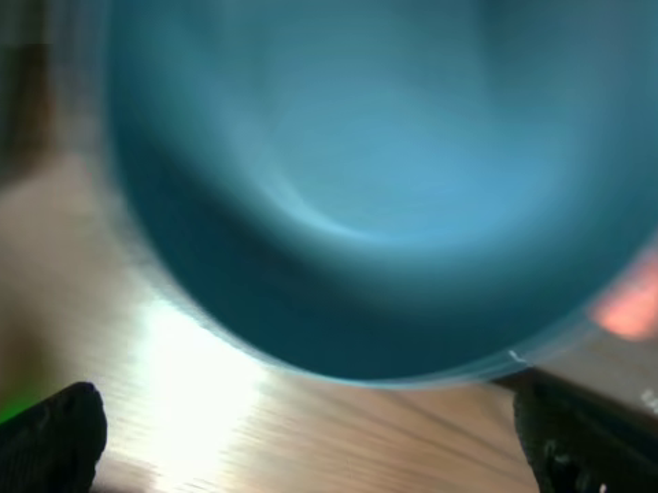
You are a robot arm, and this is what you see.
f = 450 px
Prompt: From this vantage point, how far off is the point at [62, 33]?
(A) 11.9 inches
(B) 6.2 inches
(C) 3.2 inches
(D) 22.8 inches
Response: (B)

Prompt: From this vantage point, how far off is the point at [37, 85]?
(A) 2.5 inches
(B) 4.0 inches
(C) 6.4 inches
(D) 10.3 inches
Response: (C)

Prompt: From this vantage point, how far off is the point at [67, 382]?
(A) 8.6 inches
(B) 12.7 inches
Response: (A)

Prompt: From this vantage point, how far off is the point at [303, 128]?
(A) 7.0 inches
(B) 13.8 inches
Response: (A)

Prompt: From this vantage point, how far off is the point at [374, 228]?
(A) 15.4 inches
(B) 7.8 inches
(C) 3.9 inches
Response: (B)

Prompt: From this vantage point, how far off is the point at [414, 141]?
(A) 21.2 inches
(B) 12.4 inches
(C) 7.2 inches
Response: (C)

